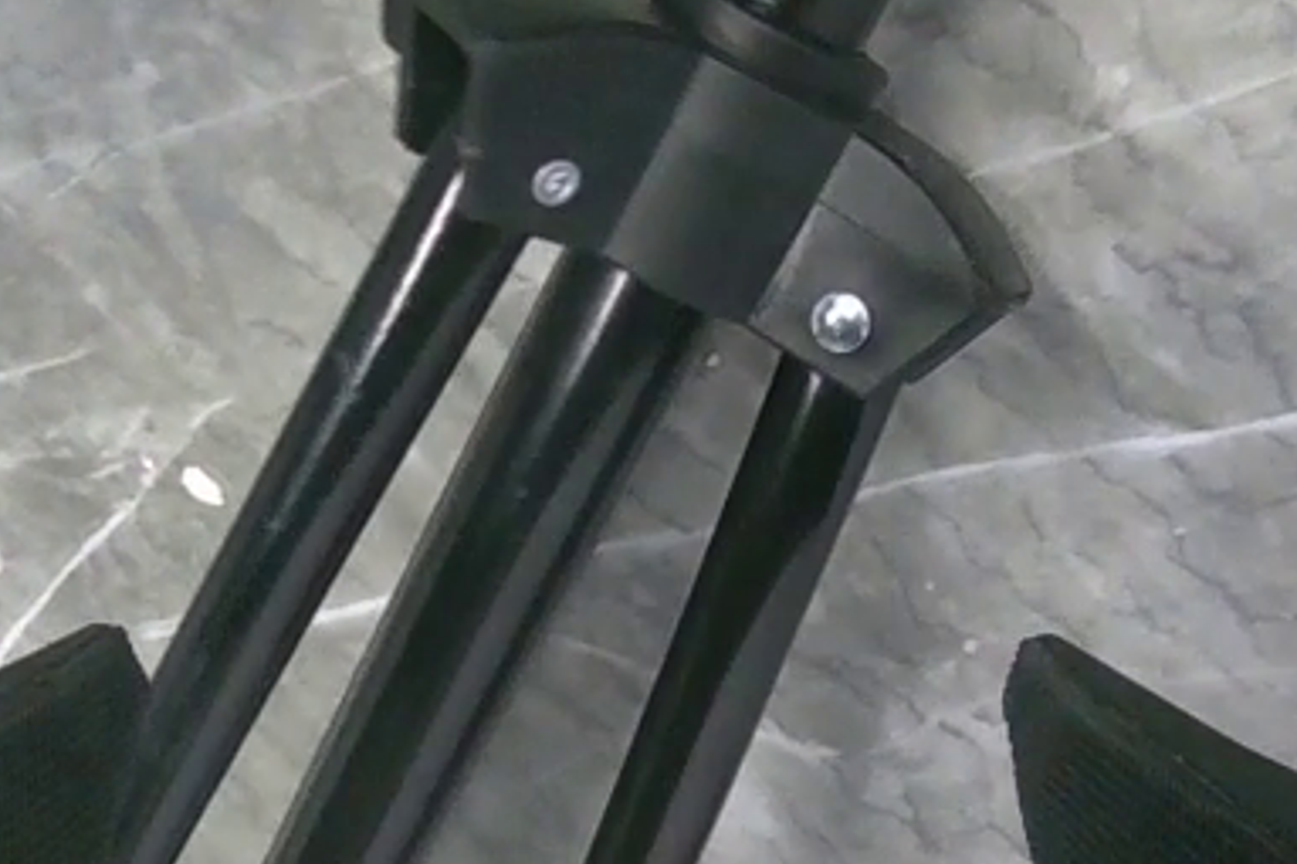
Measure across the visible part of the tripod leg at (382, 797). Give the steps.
Actual size ≈ 1.6 cm
Edges: (315, 764), (430, 821)
Size in pixels = sqrt((430 - 315)^2 + (821 - 764)^2) = 128 px
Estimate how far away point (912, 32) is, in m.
0.185
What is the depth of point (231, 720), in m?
0.174
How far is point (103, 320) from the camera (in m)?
0.236
